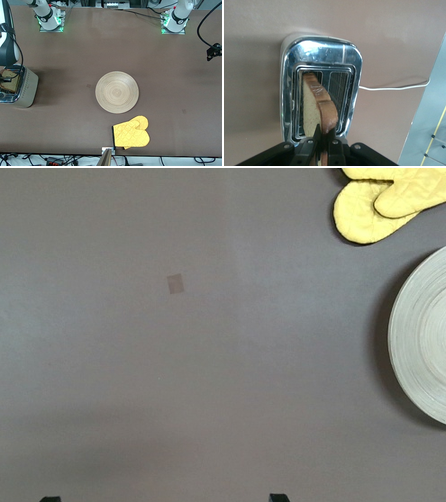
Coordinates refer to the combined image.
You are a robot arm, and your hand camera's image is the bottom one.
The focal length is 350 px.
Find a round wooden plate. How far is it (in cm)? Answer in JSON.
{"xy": [439, 340], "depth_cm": 54.4}
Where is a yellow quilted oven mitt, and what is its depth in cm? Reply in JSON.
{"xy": [393, 187], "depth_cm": 52.1}
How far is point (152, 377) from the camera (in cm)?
58.6
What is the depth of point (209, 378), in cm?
58.1
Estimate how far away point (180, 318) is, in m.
0.576
